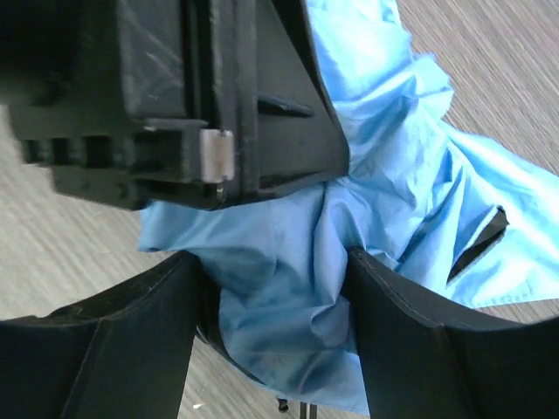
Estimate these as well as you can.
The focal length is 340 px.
The estimated depth of point column 232, row 216 from the camera is 10 centimeters.
The estimated depth of point column 536, row 296 from the camera is 17 centimeters.
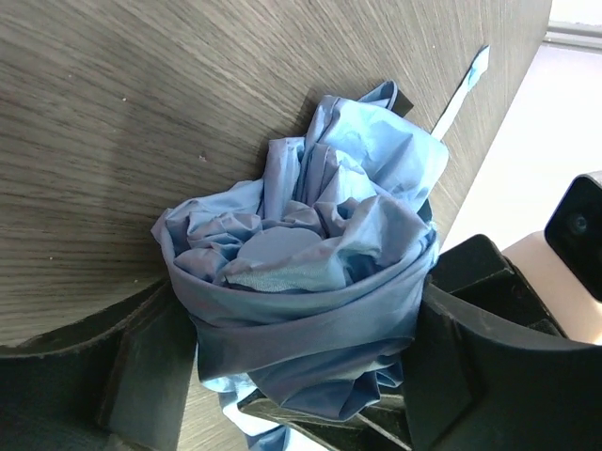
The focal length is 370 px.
The estimated depth of point column 200, row 295 from the camera is 9 centimeters.
The estimated depth of point column 583, row 113 from the camera is 61 centimeters.
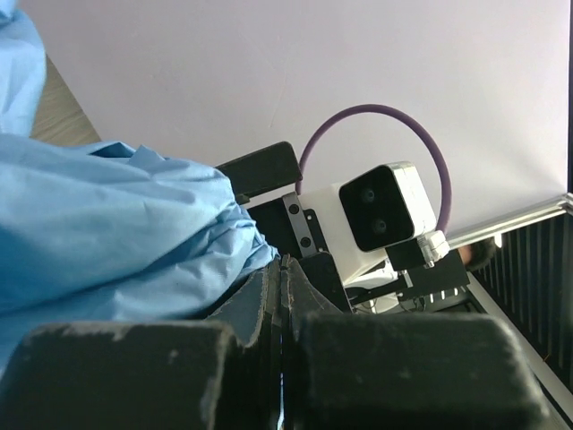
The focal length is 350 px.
The estimated depth of point column 489, row 179 from the camera is 81 centimeters.
The estimated depth of point column 231, row 15 from the camera is 62 centimeters.
